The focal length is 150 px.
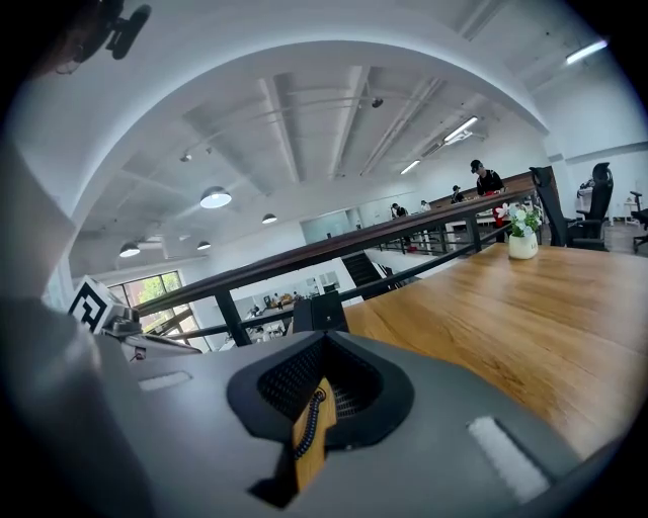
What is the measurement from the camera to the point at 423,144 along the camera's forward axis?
3.88m

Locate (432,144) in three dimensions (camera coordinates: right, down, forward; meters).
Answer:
(3.289, -3.449, 3.566)

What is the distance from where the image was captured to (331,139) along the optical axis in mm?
3622

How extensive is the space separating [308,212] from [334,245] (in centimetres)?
577.5

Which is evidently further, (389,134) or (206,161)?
(389,134)

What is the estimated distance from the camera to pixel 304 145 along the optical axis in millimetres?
3650

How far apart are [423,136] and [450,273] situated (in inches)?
210.42

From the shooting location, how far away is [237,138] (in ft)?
8.30

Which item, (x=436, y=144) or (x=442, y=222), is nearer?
(x=442, y=222)

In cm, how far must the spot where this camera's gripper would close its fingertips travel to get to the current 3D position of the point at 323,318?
23.0

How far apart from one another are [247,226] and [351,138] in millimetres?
4889

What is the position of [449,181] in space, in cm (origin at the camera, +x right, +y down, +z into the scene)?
(418.8, -252.9, 413.4)

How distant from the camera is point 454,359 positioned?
0.18 m

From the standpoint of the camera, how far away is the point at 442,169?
13.809 ft

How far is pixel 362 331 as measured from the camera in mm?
354

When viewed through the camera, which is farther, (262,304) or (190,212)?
(262,304)

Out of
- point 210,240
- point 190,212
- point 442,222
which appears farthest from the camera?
point 210,240

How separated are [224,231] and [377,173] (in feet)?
22.29

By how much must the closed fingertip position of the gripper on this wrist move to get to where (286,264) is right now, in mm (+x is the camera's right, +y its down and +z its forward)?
(-137, -20, 432)

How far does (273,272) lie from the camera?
1.779 ft

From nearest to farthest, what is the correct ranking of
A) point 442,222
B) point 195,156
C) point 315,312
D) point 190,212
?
point 315,312 → point 442,222 → point 195,156 → point 190,212

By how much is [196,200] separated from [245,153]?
234.7 cm

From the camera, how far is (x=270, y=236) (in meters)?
6.05

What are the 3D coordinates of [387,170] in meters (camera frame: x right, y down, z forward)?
(2.493, -3.491, 5.601)

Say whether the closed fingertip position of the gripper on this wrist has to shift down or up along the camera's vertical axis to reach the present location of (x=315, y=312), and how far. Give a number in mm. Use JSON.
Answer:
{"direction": "down", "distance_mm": 78}

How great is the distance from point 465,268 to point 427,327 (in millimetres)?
381

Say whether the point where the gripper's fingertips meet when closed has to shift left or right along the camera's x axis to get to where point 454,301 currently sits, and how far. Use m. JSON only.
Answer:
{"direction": "right", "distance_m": 0.341}
